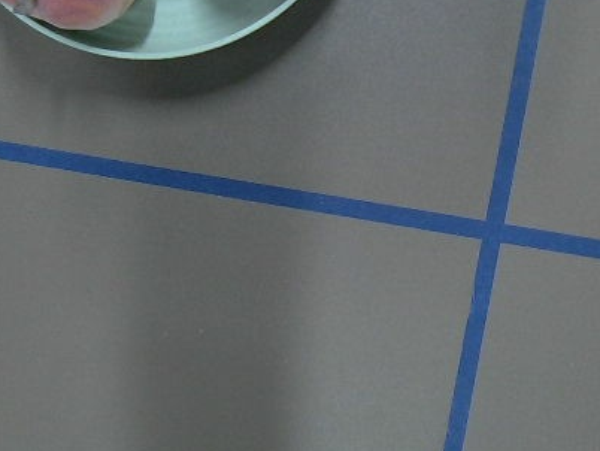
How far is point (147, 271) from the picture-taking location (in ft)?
1.253

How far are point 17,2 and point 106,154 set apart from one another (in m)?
0.091

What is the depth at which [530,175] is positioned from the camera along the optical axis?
0.368 m

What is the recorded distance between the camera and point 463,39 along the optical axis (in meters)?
0.371

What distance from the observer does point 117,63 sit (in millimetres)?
384

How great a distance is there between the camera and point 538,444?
367 millimetres

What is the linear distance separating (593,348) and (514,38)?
17.0cm

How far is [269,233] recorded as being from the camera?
1.238 feet

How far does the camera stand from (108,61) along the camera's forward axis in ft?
1.261

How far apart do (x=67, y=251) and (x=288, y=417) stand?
0.505 ft

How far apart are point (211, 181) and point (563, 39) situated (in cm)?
20.1

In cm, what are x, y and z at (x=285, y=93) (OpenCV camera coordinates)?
(-0.8, -7.1, 37.7)

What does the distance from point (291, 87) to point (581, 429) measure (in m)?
0.242

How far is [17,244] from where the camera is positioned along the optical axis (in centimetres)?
38.7

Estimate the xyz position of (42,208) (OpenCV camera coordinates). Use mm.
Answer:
(-144, -9, 386)

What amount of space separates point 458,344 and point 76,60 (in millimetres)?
261

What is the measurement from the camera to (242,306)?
37.8cm

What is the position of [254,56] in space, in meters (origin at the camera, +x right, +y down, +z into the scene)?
(-0.025, -0.091, 0.378)
